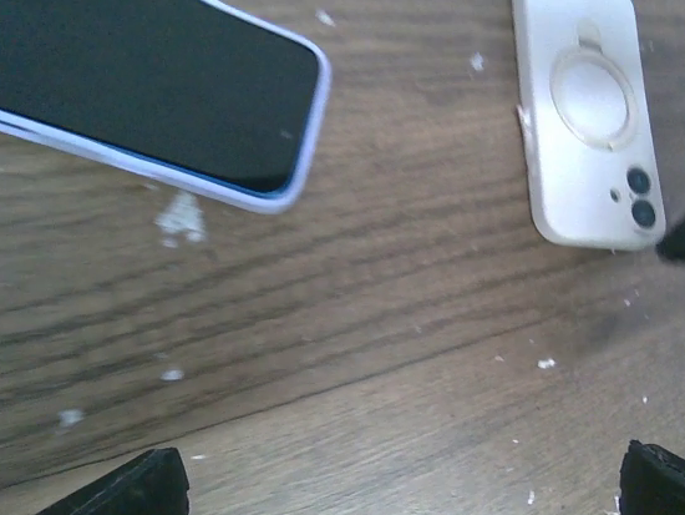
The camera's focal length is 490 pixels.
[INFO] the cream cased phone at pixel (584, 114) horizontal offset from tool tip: Right: 9 centimetres.
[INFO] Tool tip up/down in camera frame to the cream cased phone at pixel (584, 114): Up.
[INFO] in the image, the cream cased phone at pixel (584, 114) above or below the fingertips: Above.
